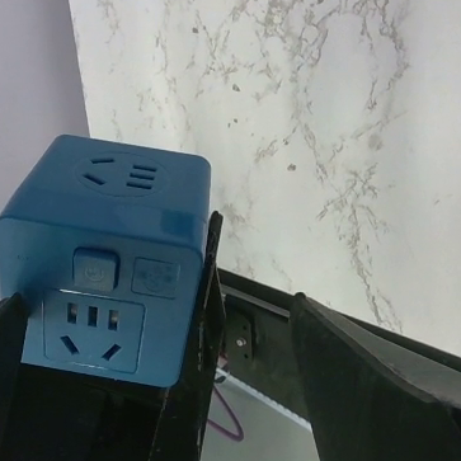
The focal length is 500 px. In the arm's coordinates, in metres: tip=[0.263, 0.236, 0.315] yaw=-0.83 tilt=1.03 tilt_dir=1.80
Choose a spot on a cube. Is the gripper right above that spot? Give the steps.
Cube: at (108, 266)
Going straight down, the gripper lands at: (156, 305)
Offset right in the picture ≈ -0.001 m
Offset up in the picture ≈ 0.018 m
Picture right, in the arm's axes = (cos(yaw), sin(yaw)) = (cos(-0.83), sin(-0.83)) = (0.675, -0.738)
Picture up, in the arm's axes = (-sin(yaw), cos(yaw)) = (0.738, 0.675)
Move = offset right * picture right + offset up * picture up = -0.001 * (0.675, -0.738) + 0.018 * (0.738, 0.675) = (0.013, 0.013) m
Goal = tip + move = (0.263, 0.236) + (0.013, 0.013) = (0.276, 0.249) m
Distance to move = sqrt(0.013^2 + 0.013^2) = 0.018 m
Lined up (within 0.02 m)? 0.018 < 0.02, so yes
